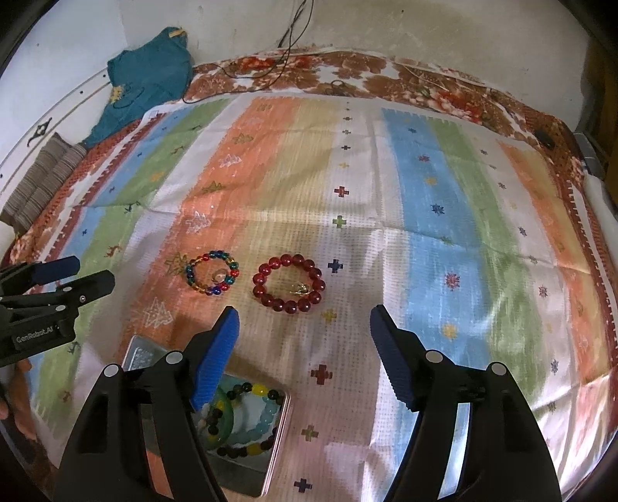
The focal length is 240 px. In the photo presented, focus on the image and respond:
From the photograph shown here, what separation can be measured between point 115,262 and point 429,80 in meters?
0.904

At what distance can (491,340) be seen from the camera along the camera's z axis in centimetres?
19.9

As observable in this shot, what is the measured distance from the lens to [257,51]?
2.140 ft

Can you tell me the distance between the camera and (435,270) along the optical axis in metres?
0.244

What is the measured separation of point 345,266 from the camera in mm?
255

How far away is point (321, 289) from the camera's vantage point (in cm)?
23.9

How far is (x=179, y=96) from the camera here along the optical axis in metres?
0.573

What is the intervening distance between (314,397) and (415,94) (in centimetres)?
73.9

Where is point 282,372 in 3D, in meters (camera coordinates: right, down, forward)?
(-0.024, 0.111, 0.200)

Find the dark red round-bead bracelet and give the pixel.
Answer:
(289, 283)

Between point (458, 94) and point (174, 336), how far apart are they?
891 millimetres

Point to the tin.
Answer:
[278,444]

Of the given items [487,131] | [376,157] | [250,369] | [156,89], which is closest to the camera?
[250,369]

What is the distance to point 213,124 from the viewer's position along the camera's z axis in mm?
438

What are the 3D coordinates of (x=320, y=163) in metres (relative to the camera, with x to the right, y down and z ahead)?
(0.018, -0.136, 0.347)

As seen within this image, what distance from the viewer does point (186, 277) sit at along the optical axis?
0.834ft

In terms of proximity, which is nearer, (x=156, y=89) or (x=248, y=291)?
(x=248, y=291)

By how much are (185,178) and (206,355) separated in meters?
0.358

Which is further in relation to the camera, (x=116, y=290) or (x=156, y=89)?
(x=156, y=89)
